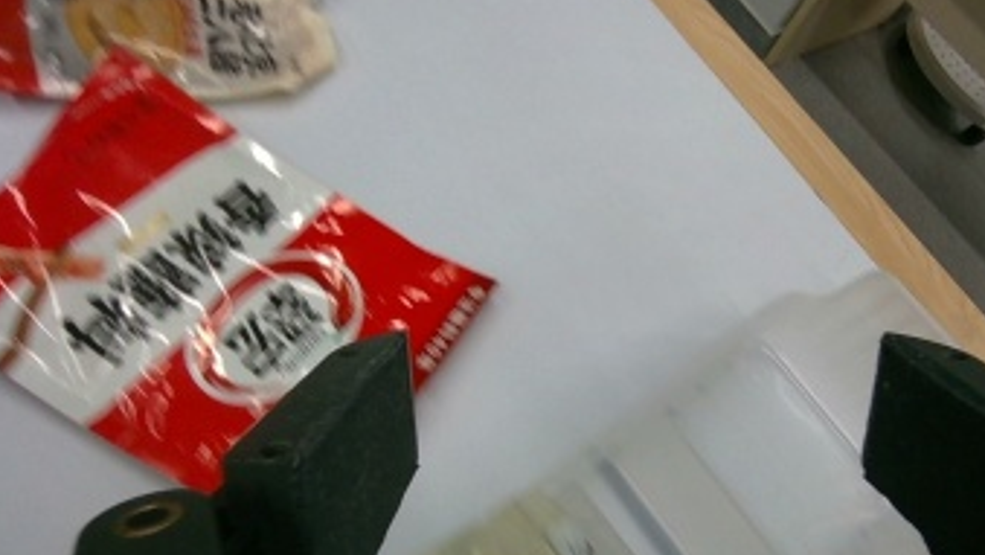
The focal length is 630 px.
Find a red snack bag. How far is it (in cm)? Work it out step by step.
Pixel: (178, 268)
Endpoints: (113, 440), (285, 164)
Size in pixels = sqrt((285 - 113)^2 + (440 - 164)^2) = 325 px
Actual size: about 15.6 cm
Depth = focal length * actual size / size in pixels = 630 * 15.6 / 325 = 30.2 cm
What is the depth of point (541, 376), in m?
0.328
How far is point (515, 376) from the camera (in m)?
0.323
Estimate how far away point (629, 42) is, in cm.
47.5
